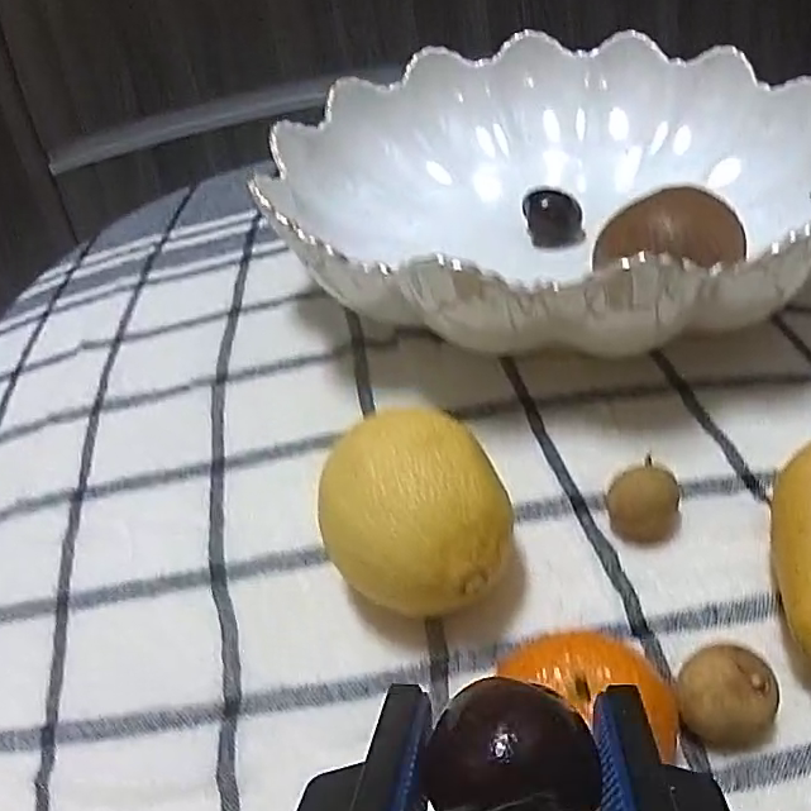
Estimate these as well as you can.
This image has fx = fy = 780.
If told to leave out the narrower object, which of the dark plum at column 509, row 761 or the lemon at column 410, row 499 would you keep?
The lemon.
If the camera may only move in a straight line, which of the lemon or the dark plum is the longer trip to bump?
The lemon.
Would the claim that the dark plum is larger than the lemon be incorrect for the real objects?
Yes.
